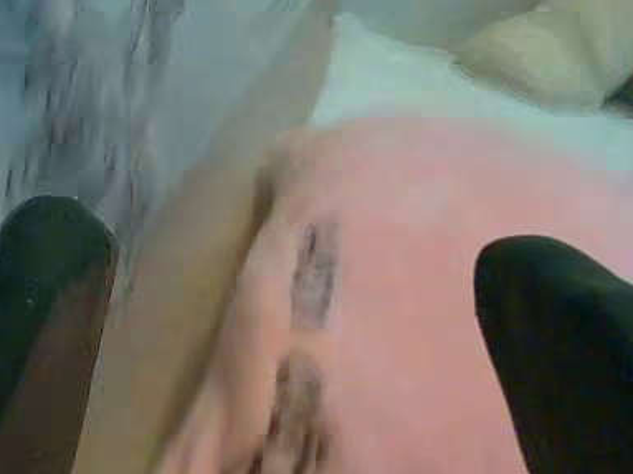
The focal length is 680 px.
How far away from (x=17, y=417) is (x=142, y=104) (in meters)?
0.192

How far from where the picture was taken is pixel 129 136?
0.752 ft

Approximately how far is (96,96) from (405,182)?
5.28 inches

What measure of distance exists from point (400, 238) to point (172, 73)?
11.7 centimetres

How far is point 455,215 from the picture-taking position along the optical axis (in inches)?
10.23

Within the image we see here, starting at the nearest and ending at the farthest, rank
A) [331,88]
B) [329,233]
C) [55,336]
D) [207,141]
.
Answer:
[55,336] → [329,233] → [207,141] → [331,88]

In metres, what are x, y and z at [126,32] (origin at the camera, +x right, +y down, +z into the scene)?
(-0.062, -0.067, 0.212)

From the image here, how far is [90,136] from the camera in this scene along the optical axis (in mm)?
194

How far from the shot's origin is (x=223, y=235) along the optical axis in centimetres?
34.8

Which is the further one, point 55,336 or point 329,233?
point 329,233

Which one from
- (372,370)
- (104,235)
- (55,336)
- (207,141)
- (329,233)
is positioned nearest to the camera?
(55,336)

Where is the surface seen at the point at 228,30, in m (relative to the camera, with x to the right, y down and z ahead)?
(-0.049, -0.115, 0.366)

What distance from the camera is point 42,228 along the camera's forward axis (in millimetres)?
88

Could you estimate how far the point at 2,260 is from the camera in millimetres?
79

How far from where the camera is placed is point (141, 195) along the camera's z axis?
25.4cm

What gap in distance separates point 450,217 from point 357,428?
105mm

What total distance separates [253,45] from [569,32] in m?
0.784

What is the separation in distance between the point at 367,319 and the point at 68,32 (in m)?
0.118

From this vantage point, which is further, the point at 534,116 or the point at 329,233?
the point at 534,116

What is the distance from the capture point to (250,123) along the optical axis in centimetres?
46.4

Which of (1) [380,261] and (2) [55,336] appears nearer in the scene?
(2) [55,336]

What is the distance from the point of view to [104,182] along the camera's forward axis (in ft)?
0.693

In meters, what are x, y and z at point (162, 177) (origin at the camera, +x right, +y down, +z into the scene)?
(-0.066, -0.025, 0.282)
